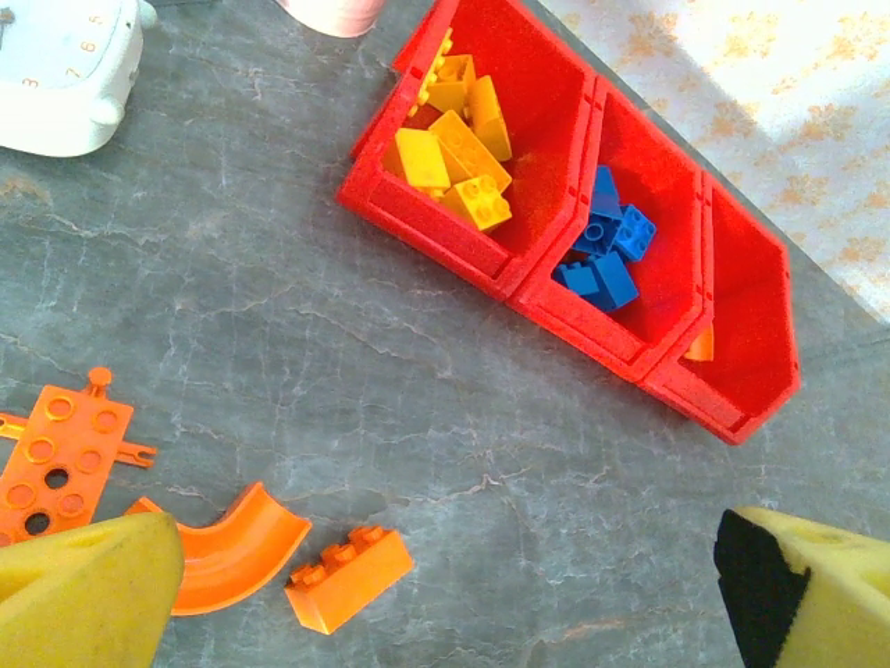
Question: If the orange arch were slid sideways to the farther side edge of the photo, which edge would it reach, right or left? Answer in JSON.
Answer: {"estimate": "right"}

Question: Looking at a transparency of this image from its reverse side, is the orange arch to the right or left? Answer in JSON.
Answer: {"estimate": "right"}

